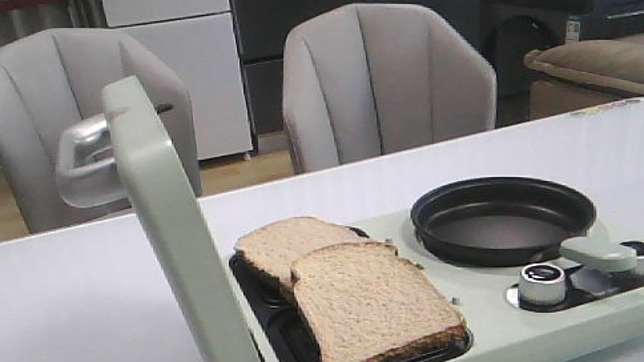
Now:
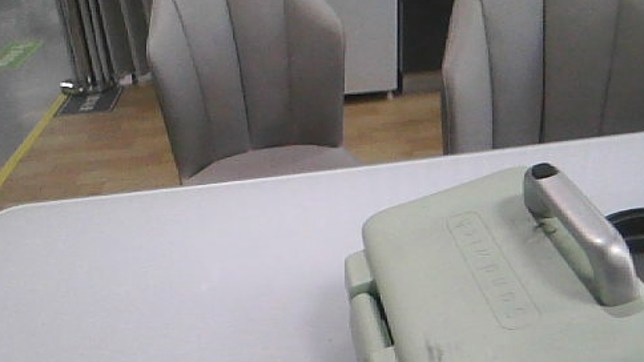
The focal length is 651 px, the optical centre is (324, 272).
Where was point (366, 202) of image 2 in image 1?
[222, 224]
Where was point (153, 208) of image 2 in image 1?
[4, 260]
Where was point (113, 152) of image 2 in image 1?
out of view
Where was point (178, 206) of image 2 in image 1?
[31, 255]
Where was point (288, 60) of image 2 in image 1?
hidden
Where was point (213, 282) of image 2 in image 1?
[74, 315]
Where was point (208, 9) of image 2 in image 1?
[46, 81]
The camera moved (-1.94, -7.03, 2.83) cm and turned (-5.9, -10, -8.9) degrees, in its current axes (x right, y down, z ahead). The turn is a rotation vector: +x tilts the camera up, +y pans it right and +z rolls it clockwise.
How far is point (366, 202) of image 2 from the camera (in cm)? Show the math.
Same point in image 1: (222, 224)
Lens distortion: small
With the camera's turn undone = (222, 224) rotated by (5.9, 10, 8.9) degrees = (349, 150)
Parallax in y = 150 − 202 = -52 px
Pixels from centre = 150 − 272 = -122 px
Depth = (focal length × move down − pixels from centre × move ahead) ÷ parallax = (651 × (-7.03) − (-122) × 2.83) ÷ (-52) = (-4576.53 − (-345.26)) ÷ (-52) = -4231.27 ÷ (-52) = 81.4 cm
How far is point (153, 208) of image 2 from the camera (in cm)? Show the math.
Same point in image 1: (4, 260)
Lens distortion: small
With the camera's turn undone = (4, 260) rotated by (5.9, 10, 8.9) degrees = (143, 157)
Parallax in y = 157 − 208 = -51 px
Pixels from centre = 157 − 272 = -115 px
Depth = (focal length × move down − pixels from centre × move ahead) ÷ parallax = (651 × (-7.03) − (-115) × 2.83) ÷ (-51) = (-4576.53 − (-325.45)) ÷ (-51) = -4251.08 ÷ (-51) = 83.4 cm
